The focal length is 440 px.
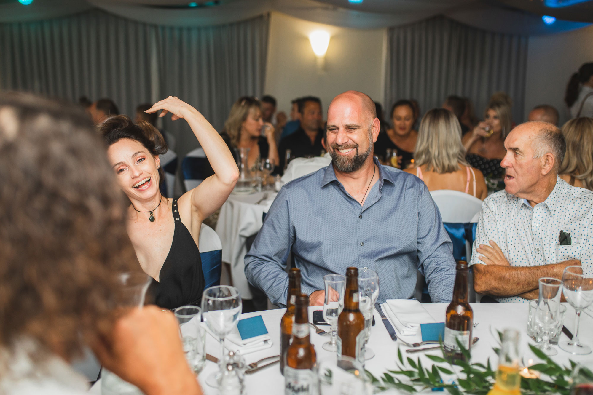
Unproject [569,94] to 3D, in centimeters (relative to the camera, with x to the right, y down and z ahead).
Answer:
(340, -128, 550)

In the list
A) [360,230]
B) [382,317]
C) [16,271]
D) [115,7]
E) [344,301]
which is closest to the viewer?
[16,271]

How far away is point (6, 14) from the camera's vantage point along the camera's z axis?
22.6ft

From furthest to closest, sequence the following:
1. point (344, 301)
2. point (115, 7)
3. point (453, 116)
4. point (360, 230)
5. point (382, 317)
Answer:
1. point (115, 7)
2. point (453, 116)
3. point (360, 230)
4. point (382, 317)
5. point (344, 301)

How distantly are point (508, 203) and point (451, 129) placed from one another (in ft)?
3.89

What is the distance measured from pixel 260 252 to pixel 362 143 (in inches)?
27.8

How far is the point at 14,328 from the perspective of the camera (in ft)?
2.11

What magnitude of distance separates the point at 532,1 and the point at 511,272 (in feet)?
16.3

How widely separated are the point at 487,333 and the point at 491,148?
3.90m

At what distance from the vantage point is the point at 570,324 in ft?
4.66

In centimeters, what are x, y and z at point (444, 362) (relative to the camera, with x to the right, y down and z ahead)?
(37, 41, 111)

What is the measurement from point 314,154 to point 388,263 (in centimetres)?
347

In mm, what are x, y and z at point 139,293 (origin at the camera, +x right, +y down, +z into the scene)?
(-287, 175, 806)

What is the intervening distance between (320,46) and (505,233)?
20.0 feet

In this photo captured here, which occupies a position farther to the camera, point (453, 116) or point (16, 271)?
point (453, 116)

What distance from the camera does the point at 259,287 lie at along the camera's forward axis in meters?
1.97

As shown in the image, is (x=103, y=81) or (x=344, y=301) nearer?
(x=344, y=301)

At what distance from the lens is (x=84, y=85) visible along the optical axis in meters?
7.48

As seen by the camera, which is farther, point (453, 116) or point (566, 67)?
point (566, 67)

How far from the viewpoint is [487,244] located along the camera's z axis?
6.72ft

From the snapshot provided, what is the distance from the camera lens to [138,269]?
1.04 m

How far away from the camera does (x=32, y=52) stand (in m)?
7.33

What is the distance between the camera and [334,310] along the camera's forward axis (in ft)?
4.02
